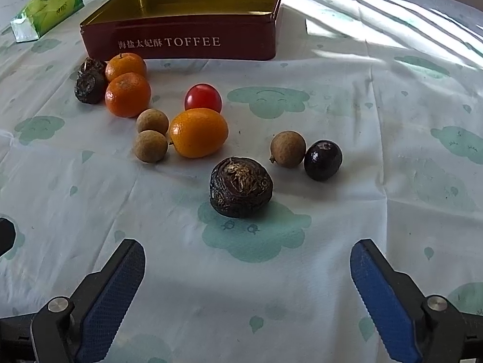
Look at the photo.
What is the distance between the red tomato @ (202, 97) and the red TOFFEE tin @ (181, 44), measured point to point?
Close to 11 cm.
How do the red TOFFEE tin and the dark plum compare, which is closer to the camera?
It's the dark plum.
Report the depth value at the kumquat.
Estimated at 20 cm.
